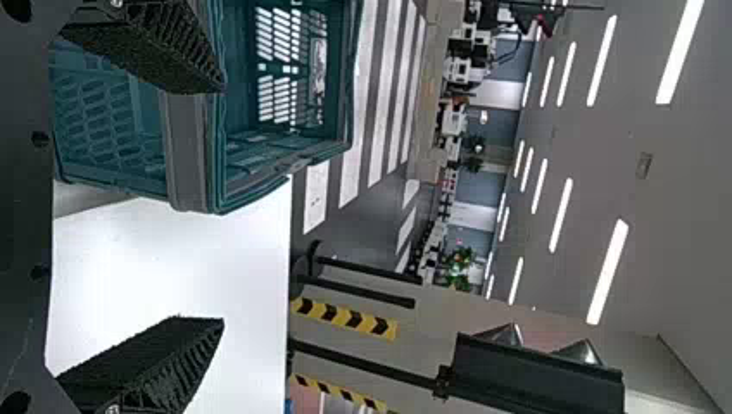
Which sits in front relative to the camera, the crate at (189,156) or the spot at pixel (503,180)? the crate at (189,156)
Checking: how far is the spot at pixel (572,85) from my camera right now? 7.13m
am i right that the spot at pixel (392,80) is further from camera than the spot at pixel (113,175)
Reply YES or NO. YES
Which is the far one, the spot at pixel (586,50) or the spot at pixel (580,266)? the spot at pixel (586,50)
How far into the scene is the spot at pixel (522,194), counting from the camera? 10.28m
